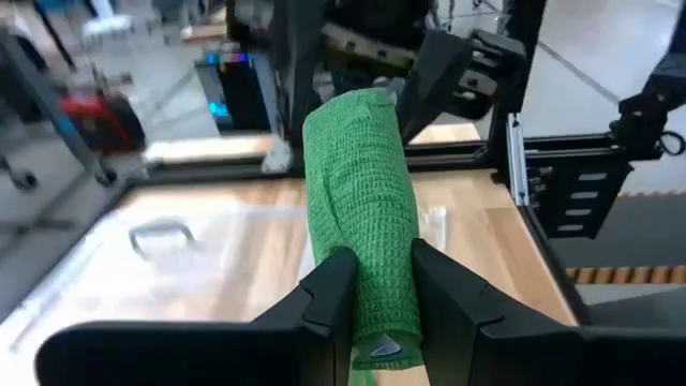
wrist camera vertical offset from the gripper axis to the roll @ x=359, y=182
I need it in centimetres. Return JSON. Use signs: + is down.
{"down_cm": -2.0}
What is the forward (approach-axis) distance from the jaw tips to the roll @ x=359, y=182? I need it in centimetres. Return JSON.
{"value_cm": 1.4}
